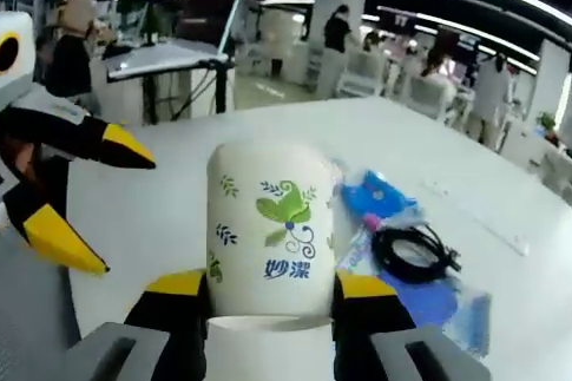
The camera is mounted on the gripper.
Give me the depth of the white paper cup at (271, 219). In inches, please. Depth: 3.5 in.
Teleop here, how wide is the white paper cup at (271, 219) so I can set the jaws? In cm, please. It's about 5.1 cm across.
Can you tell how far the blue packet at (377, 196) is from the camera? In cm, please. Somewhere near 33.6 cm.
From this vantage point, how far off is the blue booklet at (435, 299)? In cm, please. Around 19.3 cm.
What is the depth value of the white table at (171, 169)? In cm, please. I'd estimate 38.8 cm.
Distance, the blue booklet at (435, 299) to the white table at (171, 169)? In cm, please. It comes to 41.5 cm.
